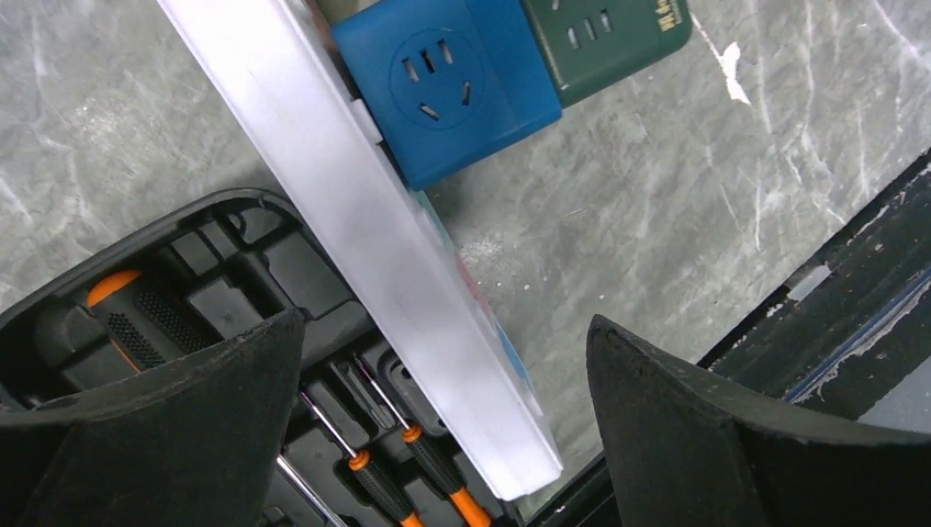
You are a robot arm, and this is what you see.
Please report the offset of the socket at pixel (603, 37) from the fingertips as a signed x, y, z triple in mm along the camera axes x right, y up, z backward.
[55, 97, -15]
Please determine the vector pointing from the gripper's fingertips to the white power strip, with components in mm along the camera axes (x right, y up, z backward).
[-52, 79, 20]
